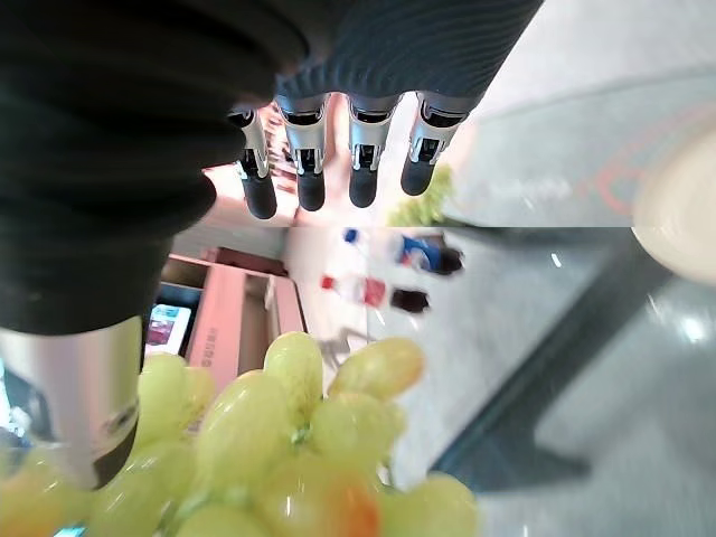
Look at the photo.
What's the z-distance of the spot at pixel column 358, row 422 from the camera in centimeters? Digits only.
6.7

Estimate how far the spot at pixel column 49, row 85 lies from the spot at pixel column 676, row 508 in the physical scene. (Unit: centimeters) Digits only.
49.5

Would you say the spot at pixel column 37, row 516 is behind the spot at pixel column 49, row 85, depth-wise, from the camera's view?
Yep

